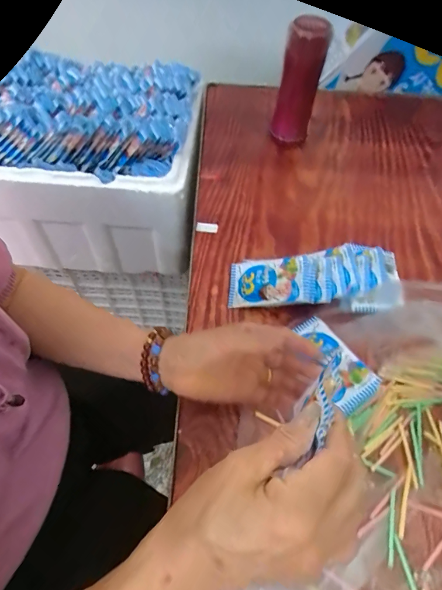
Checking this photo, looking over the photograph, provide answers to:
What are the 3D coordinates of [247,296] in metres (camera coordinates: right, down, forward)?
(0.035, 0.002, 0.435)

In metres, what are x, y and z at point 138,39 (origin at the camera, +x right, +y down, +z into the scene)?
(-0.248, -0.764, 0.999)

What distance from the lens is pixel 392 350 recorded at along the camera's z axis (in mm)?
380

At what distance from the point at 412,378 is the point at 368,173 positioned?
41.7cm

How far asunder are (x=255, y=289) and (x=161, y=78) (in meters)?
0.510

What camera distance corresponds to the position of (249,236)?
512mm

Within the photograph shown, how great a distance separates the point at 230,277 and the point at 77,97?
1.560 ft

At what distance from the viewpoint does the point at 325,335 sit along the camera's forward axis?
1.311ft

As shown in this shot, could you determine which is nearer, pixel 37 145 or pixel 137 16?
pixel 37 145

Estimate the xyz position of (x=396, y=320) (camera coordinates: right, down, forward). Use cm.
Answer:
(20.0, 2.9, 37.9)

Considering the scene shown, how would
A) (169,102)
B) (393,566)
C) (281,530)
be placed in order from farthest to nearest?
(169,102)
(393,566)
(281,530)

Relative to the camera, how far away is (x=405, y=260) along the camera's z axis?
0.531 m

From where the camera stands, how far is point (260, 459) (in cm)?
19.5

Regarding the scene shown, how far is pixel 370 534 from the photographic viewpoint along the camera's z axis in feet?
1.012

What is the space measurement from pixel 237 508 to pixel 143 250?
20.81 inches

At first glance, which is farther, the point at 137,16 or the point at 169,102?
the point at 137,16

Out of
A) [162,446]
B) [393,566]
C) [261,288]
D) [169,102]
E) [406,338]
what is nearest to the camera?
[393,566]

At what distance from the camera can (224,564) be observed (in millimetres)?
177

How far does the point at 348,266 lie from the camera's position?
43.7cm

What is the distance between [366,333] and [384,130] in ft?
1.581

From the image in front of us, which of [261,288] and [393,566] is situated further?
[261,288]

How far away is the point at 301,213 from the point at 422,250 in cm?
19.2

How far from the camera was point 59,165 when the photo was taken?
1.910 feet
